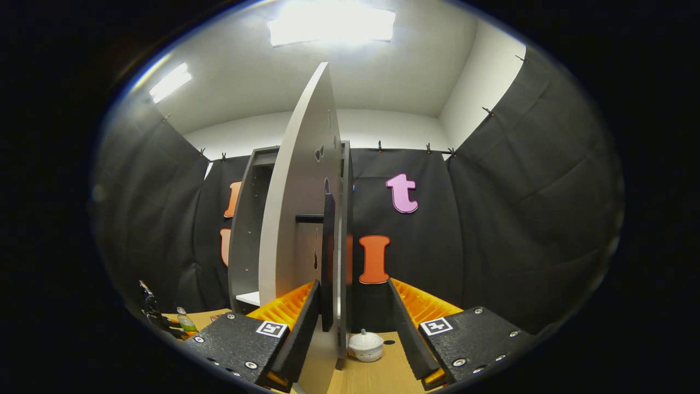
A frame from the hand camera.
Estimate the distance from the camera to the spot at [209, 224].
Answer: approximately 0.711m
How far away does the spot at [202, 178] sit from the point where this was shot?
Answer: approximately 0.778m
